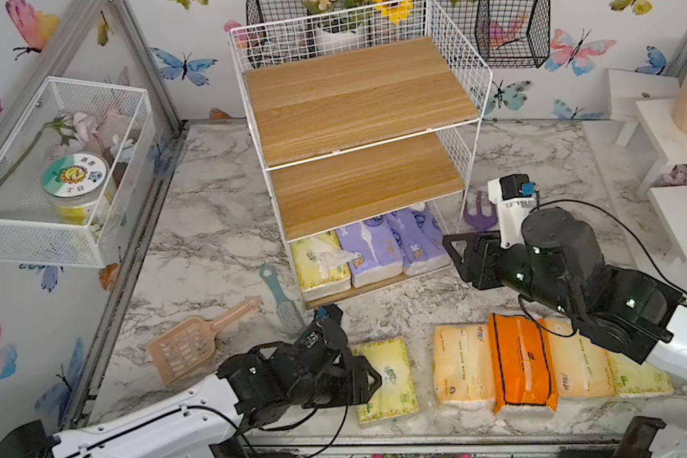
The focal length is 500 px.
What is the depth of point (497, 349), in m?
0.81
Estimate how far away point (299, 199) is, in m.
0.79
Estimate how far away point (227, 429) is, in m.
0.55
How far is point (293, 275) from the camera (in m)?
0.89
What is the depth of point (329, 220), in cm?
76.3
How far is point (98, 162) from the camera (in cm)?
68.4
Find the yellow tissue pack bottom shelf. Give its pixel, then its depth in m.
(321, 260), 0.909 m
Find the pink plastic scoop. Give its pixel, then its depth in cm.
(190, 345), 88.8 cm
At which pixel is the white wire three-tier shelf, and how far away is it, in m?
(369, 114), 0.669 m
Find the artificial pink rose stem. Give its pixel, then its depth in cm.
(110, 133), 80.0 cm
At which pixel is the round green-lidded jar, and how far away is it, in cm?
(74, 182), 65.9 cm
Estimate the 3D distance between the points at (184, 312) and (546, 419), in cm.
66.0
